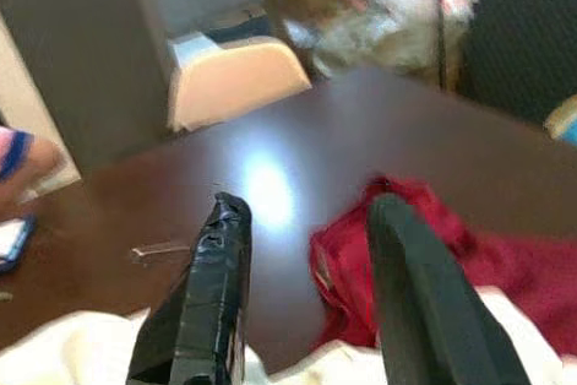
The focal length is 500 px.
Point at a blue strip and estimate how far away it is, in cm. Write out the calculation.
Position in the image: (21, 140)
Opposite edges: (6, 178), (24, 133)
Apparent size = sqrt((24 - 6)^2 + (178 - 133)^2) = 48 px
True size ≈ 7.4 cm
Depth = focal length * true size / apparent size = 500 * 7.4 / 48 = 77.1 cm
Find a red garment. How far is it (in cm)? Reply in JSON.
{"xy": [576, 288], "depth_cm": 30.2}
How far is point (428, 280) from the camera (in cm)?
7.5
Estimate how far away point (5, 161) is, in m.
0.73
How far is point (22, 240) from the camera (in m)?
0.55
